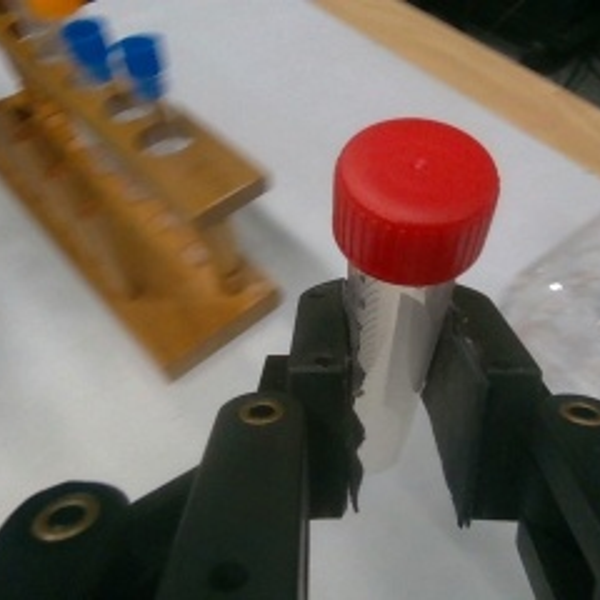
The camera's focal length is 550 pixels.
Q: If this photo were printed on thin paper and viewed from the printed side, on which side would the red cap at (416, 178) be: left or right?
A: right
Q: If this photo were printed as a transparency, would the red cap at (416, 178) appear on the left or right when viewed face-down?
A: left
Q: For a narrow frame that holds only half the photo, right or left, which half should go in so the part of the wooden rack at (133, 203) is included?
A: left
